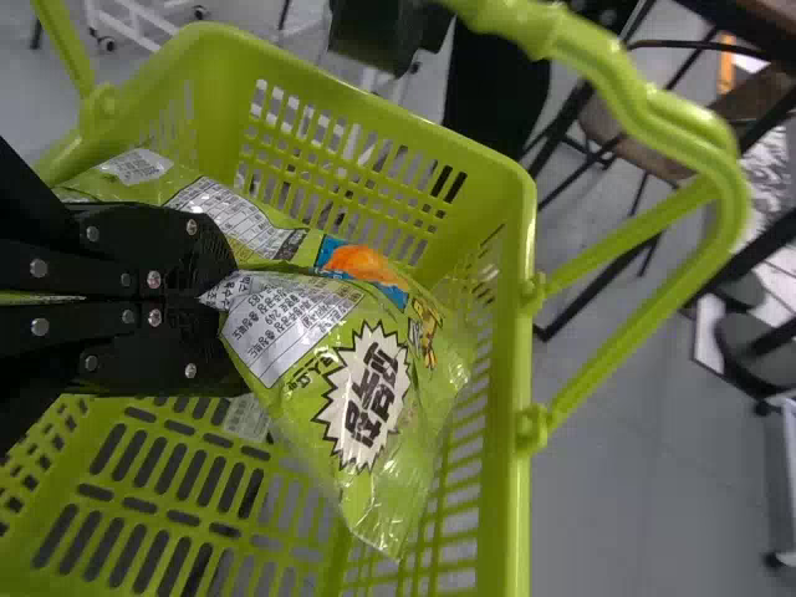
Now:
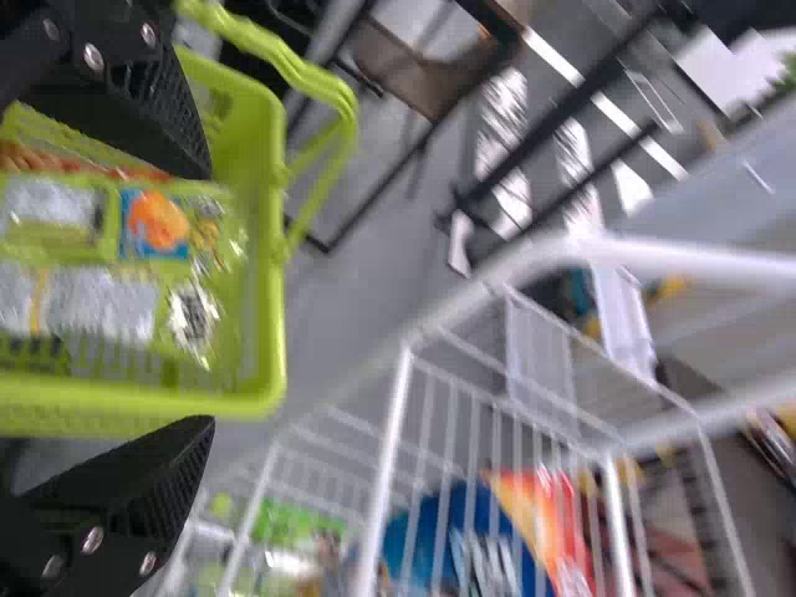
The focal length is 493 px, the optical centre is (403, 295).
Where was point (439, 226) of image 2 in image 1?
[682, 312]
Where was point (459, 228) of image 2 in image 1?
[707, 312]
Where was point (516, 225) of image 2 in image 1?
[788, 309]
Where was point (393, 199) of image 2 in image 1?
[622, 279]
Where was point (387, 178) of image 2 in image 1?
[625, 257]
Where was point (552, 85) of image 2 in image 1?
out of view
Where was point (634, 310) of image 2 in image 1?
out of view
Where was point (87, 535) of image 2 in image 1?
on the gripper
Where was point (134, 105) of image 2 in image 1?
moved
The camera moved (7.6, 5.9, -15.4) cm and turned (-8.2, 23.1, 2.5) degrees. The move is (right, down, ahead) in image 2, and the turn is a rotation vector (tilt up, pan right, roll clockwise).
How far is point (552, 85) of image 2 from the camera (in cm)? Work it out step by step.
Same point in image 1: out of view, so can't triangulate
Estimated depth ≈ 410.1 cm
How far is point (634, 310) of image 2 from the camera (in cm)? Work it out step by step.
Same point in image 1: out of view, so can't triangulate
Estimated depth ≈ 178.4 cm
